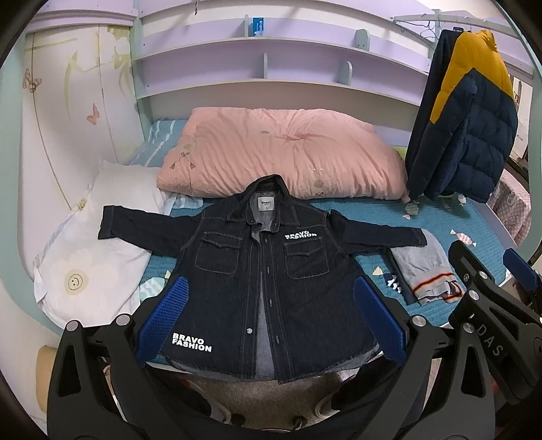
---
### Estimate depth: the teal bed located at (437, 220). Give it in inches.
27.2 inches

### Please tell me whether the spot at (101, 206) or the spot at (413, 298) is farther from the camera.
the spot at (101, 206)

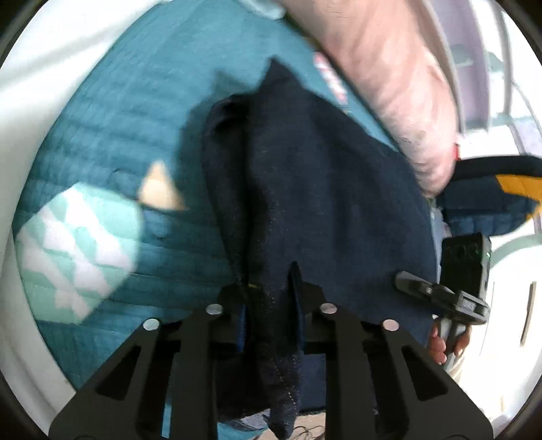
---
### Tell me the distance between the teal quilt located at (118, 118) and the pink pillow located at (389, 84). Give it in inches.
16.1 inches

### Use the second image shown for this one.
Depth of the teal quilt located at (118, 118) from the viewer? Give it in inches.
4.1 inches

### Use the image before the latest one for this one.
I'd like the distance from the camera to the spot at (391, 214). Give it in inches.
28.2 inches

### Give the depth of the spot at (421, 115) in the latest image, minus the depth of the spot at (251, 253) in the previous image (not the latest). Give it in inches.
-9.2 inches

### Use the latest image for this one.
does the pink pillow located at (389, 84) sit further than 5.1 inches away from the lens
yep

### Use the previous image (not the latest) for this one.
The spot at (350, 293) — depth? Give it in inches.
18.8 inches

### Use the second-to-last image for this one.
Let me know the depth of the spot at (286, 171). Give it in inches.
26.2 inches

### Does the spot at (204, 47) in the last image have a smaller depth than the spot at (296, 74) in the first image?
yep

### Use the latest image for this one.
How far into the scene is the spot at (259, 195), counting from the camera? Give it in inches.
4.8 inches

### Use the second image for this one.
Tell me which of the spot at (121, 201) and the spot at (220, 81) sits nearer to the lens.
the spot at (121, 201)

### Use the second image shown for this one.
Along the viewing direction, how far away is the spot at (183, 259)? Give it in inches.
5.1 inches

